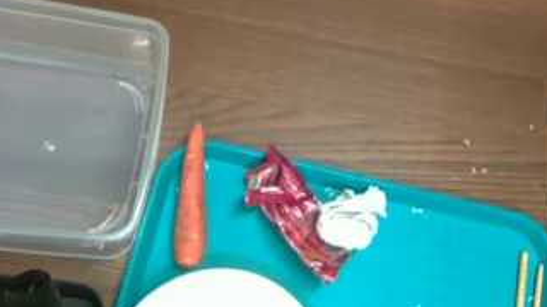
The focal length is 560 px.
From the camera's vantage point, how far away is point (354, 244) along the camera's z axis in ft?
1.678

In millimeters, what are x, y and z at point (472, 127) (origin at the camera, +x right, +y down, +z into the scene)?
(223, -29, 605)

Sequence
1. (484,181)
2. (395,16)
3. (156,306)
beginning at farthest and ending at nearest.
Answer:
1. (395,16)
2. (484,181)
3. (156,306)

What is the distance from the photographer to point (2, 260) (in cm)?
49.7

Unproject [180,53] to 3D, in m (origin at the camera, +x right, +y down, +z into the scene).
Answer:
(-0.095, -0.104, 0.577)

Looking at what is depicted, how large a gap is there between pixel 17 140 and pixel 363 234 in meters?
0.325

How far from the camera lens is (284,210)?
1.687 feet

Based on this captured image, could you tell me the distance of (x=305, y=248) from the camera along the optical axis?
0.509 metres

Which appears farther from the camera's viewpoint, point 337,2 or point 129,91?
point 337,2

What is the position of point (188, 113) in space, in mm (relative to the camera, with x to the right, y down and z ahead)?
(-83, -41, 560)

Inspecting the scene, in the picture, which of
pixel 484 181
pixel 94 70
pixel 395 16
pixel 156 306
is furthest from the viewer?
pixel 395 16

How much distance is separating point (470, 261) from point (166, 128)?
0.331 metres

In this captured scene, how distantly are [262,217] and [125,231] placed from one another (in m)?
0.123

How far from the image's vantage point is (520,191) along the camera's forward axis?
1.936ft

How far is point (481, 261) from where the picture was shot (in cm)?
55.8

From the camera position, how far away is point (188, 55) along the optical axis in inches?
22.76

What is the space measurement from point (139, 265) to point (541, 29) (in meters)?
0.539

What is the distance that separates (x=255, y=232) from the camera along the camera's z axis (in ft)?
1.750

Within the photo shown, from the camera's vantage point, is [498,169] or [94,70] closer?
[94,70]

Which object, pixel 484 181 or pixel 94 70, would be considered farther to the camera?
pixel 484 181

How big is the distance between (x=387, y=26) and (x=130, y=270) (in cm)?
37.5

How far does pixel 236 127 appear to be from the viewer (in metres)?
0.564

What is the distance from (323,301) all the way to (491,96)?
0.304 meters
